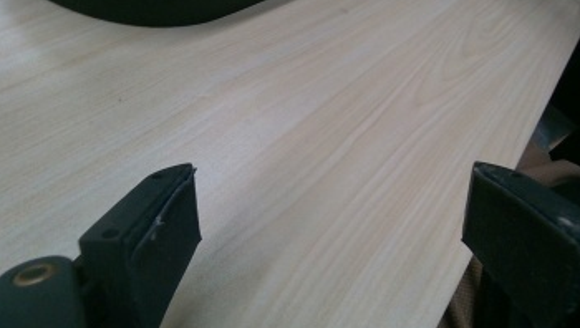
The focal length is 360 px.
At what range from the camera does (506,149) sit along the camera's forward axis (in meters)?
0.22

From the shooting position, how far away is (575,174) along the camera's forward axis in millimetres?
322

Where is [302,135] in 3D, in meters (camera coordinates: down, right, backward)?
(-0.014, 0.006, -0.179)

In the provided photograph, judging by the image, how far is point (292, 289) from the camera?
141 millimetres

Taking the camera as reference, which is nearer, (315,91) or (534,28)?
(315,91)

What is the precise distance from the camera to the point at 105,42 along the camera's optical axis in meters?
0.17

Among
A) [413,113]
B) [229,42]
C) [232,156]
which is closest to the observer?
[232,156]

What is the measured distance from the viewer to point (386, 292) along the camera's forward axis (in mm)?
152

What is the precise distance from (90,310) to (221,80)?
133 millimetres

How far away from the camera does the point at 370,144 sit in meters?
0.19

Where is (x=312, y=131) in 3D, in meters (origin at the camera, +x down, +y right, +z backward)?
(-0.016, 0.011, -0.182)

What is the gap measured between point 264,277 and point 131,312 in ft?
0.25

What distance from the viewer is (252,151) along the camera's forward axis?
0.541 ft

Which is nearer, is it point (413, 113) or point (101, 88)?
point (101, 88)

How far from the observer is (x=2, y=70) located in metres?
0.14

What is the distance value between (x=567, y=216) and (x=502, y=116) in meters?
0.20

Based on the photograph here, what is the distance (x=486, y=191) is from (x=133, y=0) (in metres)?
0.16

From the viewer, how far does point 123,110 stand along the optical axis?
0.15 meters

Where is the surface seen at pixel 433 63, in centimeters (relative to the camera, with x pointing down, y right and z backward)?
(-6.9, 9.9, -24.5)

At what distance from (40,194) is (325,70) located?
148 millimetres

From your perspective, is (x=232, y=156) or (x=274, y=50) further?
(x=274, y=50)

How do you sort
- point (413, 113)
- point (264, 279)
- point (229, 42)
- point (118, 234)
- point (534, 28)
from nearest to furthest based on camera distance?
point (118, 234) < point (264, 279) < point (229, 42) < point (413, 113) < point (534, 28)

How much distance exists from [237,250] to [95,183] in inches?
2.35
